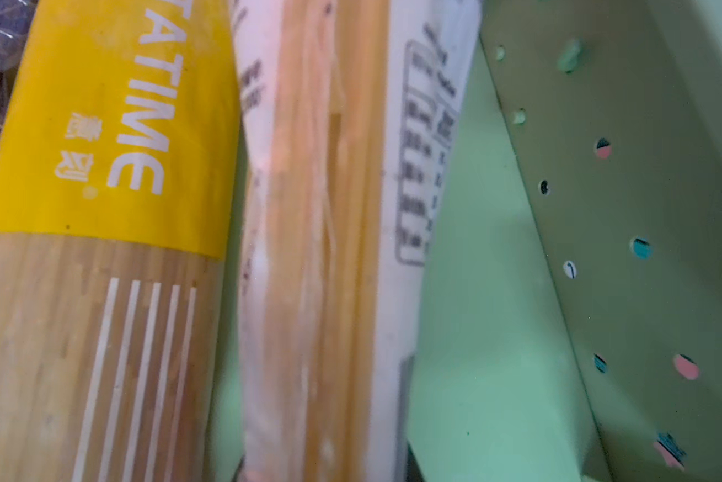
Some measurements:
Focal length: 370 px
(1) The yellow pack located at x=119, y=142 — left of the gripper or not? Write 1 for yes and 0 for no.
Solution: 1
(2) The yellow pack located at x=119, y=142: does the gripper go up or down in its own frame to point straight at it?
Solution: Up
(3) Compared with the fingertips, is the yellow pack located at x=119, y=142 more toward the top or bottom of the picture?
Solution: Top
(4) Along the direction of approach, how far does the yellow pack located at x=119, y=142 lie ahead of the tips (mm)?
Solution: About 52 mm
